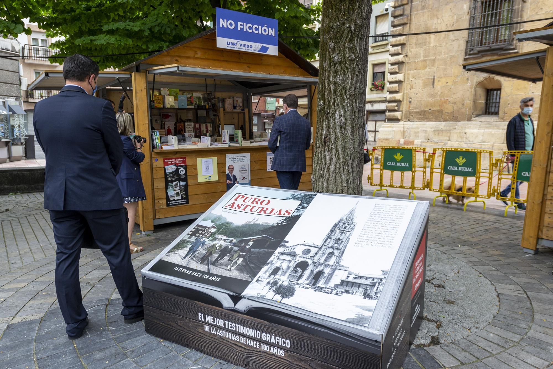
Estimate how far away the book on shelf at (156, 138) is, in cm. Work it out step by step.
Opposite edges: (154, 129), (156, 149)
True size ≈ 30.3 cm
Apparent size = √((156 - 154)² + (149 - 129)²) = 20 px
Focal length ≈ 380 px
Depth = focal length × true size / apparent size = 380 × 30.3 / 20 = 575.7 cm
